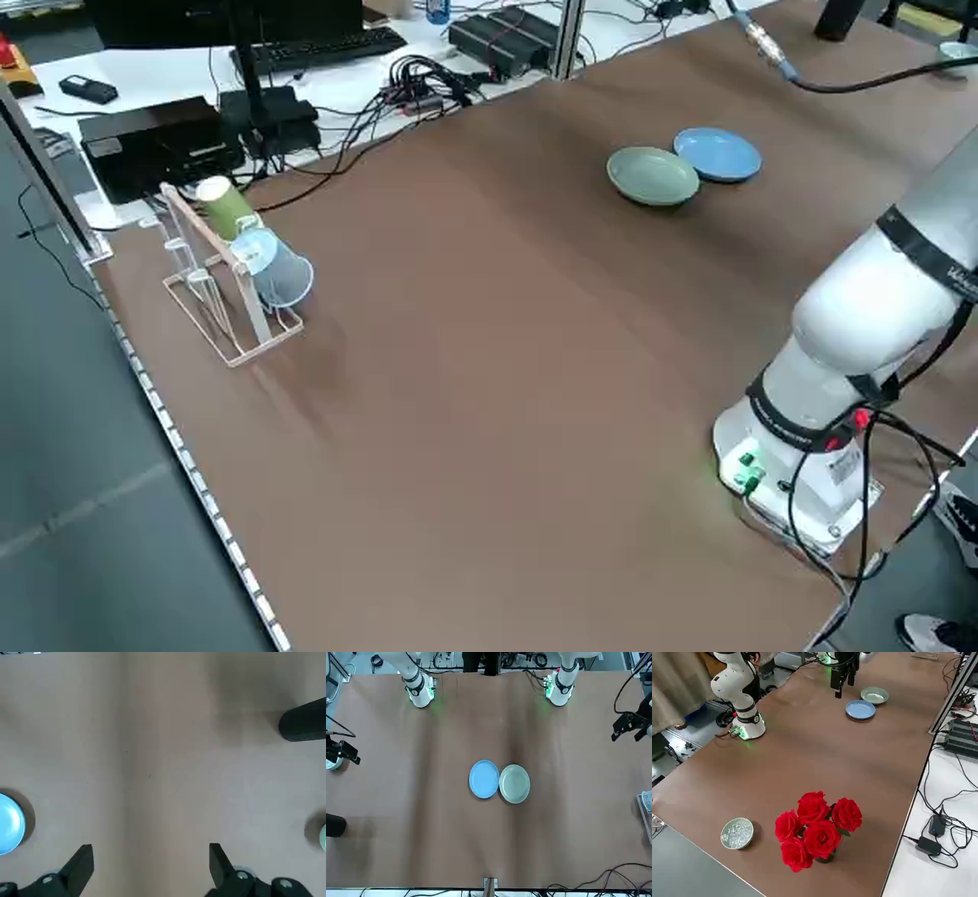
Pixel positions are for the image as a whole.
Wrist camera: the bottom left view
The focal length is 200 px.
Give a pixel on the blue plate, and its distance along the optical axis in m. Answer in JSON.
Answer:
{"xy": [9, 825], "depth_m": 0.596}

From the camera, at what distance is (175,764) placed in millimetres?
599

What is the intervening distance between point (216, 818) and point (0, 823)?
66.4cm

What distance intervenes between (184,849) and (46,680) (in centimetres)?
66.0

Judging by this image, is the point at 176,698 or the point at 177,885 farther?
the point at 177,885

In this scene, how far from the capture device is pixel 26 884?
24.89 inches

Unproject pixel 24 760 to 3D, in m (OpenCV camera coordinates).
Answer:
(-0.425, -0.047, 0.598)

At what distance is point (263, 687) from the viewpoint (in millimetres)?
579

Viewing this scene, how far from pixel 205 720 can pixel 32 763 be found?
1.780 feet

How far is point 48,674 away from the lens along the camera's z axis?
0.576m

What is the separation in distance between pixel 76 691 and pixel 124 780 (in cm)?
29.8

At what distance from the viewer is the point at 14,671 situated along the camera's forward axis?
1.889 ft

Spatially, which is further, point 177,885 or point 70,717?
point 177,885

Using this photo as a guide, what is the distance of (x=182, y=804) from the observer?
2.001 ft

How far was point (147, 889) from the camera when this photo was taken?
0.633m

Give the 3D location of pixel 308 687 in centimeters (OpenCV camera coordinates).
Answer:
(42.8, -25.9, 57.9)

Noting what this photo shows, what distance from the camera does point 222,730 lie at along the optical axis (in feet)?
1.937
